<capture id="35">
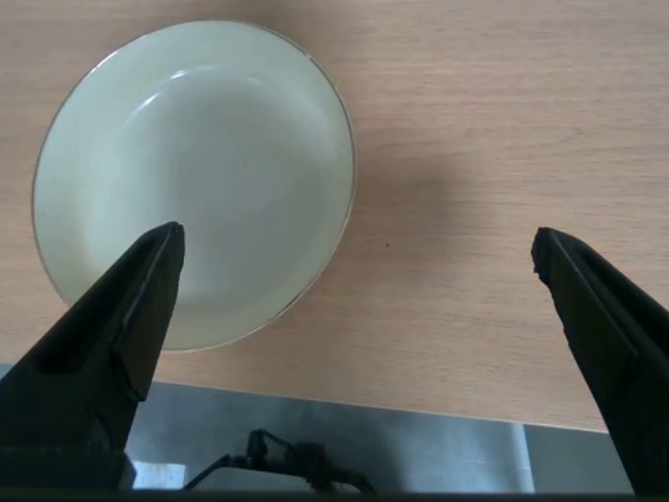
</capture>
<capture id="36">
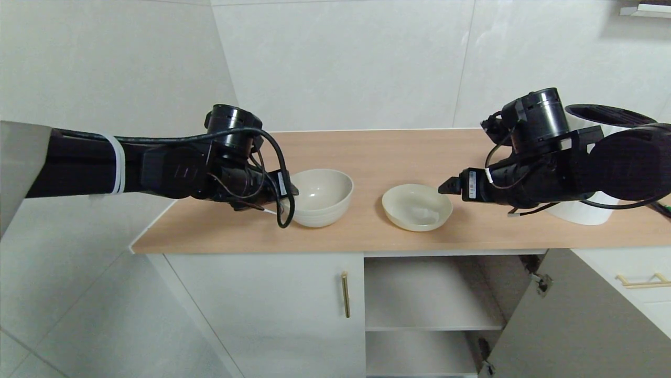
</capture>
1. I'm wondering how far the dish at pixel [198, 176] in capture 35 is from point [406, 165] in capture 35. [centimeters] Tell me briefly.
They're about 9.9 centimeters apart.
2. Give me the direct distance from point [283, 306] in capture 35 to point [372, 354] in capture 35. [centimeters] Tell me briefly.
Around 4.3 centimeters.
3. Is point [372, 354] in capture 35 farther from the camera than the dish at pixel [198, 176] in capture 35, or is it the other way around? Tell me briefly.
The dish at pixel [198, 176] in capture 35 lies farther out.
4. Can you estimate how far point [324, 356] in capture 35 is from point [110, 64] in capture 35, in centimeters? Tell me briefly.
The distance is about 16.3 centimeters.
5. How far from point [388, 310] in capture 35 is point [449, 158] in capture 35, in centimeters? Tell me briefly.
They're about 7.4 centimeters apart.
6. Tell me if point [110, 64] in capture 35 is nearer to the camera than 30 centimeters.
yes
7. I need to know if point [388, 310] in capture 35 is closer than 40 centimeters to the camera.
yes
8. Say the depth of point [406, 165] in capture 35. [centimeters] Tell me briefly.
Its depth is about 20.8 centimeters.
